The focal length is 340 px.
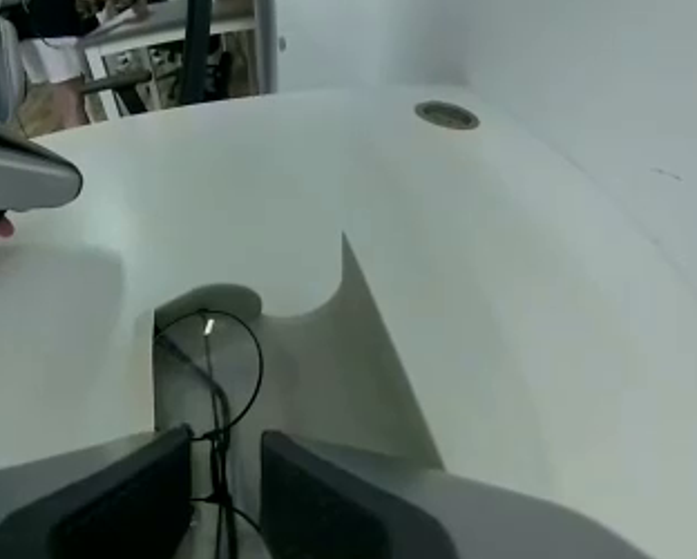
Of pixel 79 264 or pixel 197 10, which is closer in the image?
pixel 79 264

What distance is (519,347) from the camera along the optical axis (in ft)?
0.59

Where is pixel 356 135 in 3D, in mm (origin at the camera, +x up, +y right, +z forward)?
(132, 12, 307)

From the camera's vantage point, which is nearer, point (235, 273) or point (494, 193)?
point (235, 273)

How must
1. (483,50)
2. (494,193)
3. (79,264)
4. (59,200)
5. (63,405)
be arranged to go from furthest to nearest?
(483,50) → (494,193) → (79,264) → (59,200) → (63,405)

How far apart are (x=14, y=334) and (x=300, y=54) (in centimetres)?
63.3

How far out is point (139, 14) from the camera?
0.98 meters

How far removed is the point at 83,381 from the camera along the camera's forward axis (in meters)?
0.13

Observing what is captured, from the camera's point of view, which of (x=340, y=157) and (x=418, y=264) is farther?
(x=340, y=157)

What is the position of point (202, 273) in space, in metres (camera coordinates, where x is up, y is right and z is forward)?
(0.003, -0.084, 0.183)

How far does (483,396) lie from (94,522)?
15.8 centimetres

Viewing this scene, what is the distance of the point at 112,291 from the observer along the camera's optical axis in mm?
164

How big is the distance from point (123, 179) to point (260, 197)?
12.3 cm

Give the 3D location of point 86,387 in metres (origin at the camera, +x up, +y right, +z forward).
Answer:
(-0.055, -0.123, 0.126)

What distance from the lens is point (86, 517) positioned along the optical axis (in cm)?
4.7

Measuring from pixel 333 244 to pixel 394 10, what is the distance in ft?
1.75

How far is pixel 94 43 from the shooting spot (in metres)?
0.73

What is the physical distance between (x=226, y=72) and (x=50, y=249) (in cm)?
59.4

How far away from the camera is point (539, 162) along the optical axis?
12.36 inches

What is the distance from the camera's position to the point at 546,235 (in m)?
0.24

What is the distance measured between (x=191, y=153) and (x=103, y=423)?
236 millimetres

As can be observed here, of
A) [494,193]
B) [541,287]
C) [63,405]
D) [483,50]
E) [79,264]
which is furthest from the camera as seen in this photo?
[483,50]

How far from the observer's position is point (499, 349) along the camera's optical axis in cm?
17.8
